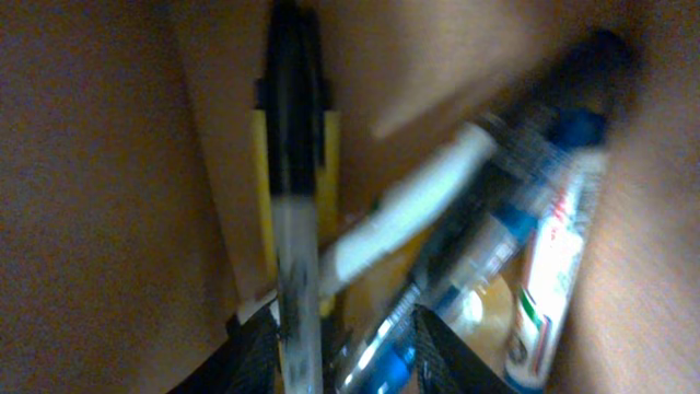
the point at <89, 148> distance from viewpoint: 0.078 meters
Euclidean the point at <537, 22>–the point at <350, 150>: 0.064 meters
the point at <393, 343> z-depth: 0.116 meters
